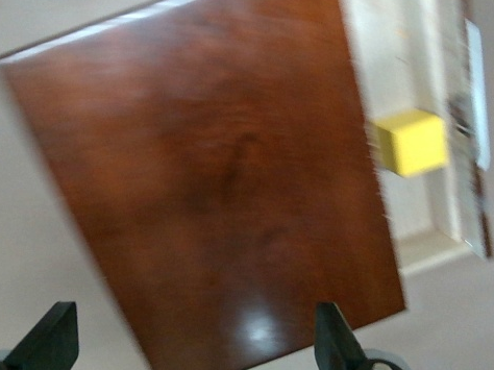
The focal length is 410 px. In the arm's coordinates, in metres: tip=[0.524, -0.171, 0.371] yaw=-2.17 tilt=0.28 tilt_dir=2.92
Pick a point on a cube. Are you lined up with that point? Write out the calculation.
Cube: pixel (412, 134)
Spot straight below the gripper: (186, 167)
Error right in the picture ≈ 0.223 m
Error up in the picture ≈ 0.000 m
Picture right, in the arm's axes = (cos(yaw), sin(yaw)) = (cos(-2.17), sin(-2.17)) = (-0.564, -0.826)
Picture up, in the arm's axes = (-sin(yaw), cos(yaw)) = (0.826, -0.564)
Move = error right * picture right + error up * picture up = 0.223 * (-0.564, -0.826) + 0.000 * (0.826, -0.564) = (-0.126, -0.184) m
Target = tip + move = (0.524, -0.171) + (-0.126, -0.184) = (0.398, -0.355) m
Length of the move = sqrt((-0.126)^2 + (-0.184)^2) = 0.223 m
Lined up (within 0.02 m)? 0.223 >= 0.02, so no
